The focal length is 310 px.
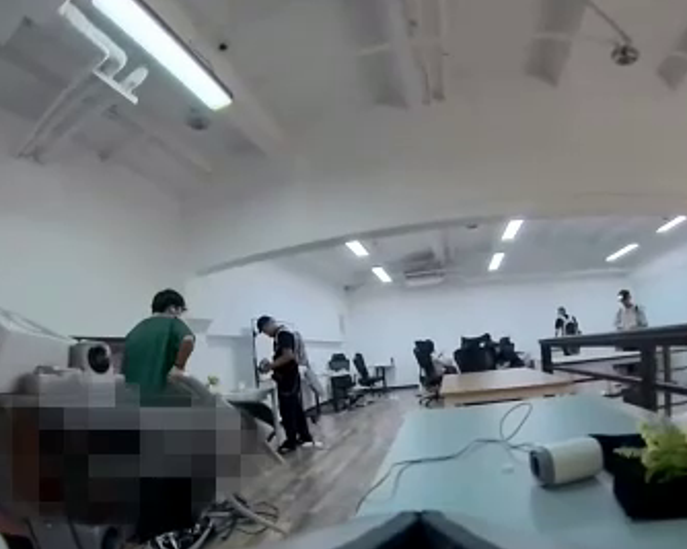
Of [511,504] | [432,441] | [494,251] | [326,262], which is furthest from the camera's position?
[326,262]

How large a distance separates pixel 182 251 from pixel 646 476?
13.189 feet

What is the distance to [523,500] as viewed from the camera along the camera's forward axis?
0.340m

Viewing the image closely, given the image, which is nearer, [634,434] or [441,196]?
[634,434]

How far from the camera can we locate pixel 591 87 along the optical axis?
2.486m

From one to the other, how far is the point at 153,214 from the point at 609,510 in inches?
155.29

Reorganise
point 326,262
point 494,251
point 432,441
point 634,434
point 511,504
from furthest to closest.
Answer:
point 326,262
point 494,251
point 432,441
point 634,434
point 511,504

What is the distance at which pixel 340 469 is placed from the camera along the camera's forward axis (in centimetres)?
248.4

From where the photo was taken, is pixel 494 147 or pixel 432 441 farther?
pixel 494 147

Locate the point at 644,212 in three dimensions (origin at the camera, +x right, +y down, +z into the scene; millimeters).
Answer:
(2734, -785, 2142)

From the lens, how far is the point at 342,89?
2.952m

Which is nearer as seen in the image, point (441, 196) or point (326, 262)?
point (441, 196)

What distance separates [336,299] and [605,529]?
6.287 meters

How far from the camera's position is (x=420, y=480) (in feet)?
1.643

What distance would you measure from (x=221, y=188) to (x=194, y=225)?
501mm

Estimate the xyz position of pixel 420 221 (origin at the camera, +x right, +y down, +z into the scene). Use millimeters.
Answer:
(651, -482, 2709)

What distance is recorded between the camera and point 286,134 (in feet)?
11.247

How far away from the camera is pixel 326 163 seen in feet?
10.398

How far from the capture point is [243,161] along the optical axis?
3575 millimetres

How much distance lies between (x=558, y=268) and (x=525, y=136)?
2.938 meters

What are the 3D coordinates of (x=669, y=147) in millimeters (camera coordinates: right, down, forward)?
(3109, -1582, 2114)

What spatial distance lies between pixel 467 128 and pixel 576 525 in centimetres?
317.0

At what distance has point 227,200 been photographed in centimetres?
352.8
